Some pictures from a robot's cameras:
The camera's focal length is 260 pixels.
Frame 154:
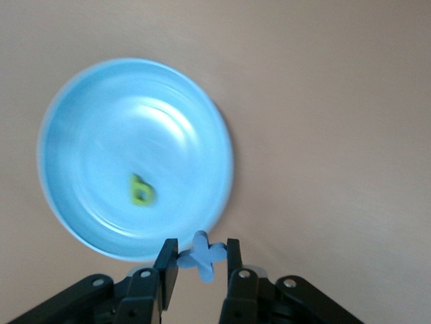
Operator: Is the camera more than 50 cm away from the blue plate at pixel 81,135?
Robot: No.
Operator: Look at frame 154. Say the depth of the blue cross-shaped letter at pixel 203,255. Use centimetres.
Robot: 14
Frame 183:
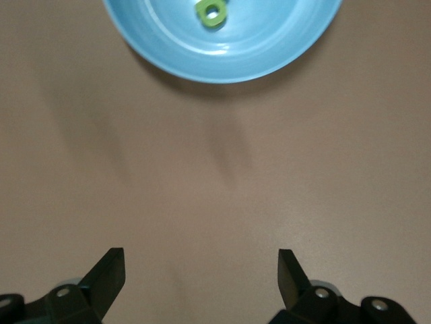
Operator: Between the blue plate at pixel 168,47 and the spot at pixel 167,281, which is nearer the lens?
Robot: blue plate at pixel 168,47
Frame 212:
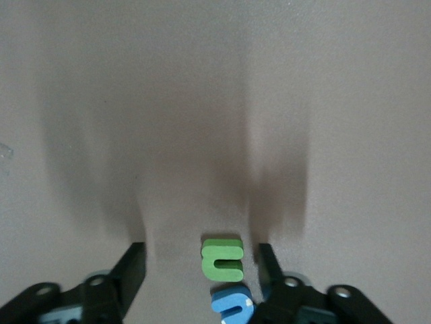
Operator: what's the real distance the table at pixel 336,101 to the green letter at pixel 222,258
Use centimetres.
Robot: 11
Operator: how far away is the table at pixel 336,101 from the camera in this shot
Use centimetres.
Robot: 13
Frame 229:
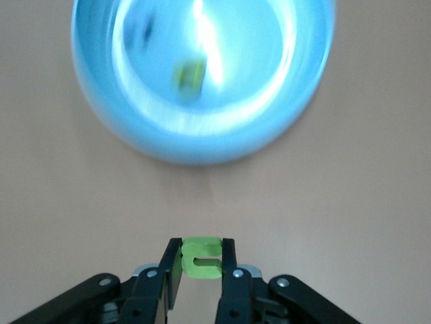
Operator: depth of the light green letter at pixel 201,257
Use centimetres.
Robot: 15
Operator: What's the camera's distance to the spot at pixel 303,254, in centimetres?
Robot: 22
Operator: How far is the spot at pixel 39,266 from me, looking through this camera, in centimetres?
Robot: 23
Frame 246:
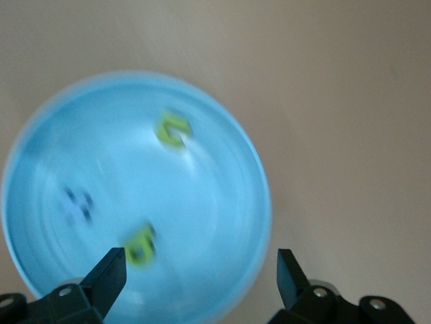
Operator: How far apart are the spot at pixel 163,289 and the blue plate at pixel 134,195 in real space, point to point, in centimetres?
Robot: 8
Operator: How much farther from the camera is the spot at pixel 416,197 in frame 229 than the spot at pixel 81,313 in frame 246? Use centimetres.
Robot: 13
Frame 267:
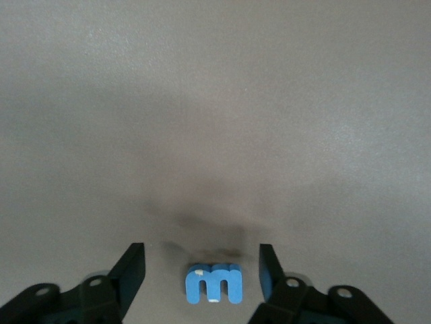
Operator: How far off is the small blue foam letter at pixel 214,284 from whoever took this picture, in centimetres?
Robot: 16
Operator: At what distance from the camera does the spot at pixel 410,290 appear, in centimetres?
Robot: 17
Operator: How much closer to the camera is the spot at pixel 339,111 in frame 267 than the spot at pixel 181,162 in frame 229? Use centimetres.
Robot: 7
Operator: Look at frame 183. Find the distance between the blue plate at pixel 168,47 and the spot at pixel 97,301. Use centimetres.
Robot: 19
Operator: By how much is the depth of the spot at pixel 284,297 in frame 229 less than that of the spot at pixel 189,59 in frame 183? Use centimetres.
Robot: 12
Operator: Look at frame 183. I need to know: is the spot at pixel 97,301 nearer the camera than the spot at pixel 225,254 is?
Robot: Yes.
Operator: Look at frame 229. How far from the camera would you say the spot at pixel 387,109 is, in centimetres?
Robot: 22
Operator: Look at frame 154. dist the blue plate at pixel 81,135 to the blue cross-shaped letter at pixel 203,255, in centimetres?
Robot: 21
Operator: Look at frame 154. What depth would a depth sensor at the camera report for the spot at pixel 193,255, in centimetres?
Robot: 14
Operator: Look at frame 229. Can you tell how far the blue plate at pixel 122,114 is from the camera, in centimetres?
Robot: 20
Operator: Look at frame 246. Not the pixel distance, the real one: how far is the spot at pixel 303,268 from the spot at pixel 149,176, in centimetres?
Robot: 15
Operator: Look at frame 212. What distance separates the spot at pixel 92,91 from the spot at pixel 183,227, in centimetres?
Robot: 9
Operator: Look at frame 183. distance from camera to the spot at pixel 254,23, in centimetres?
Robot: 22
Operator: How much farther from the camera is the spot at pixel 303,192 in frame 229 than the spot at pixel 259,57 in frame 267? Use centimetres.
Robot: 7
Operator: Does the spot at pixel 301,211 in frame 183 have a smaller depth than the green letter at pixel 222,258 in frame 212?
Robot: No.
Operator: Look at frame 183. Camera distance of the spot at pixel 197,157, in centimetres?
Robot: 24
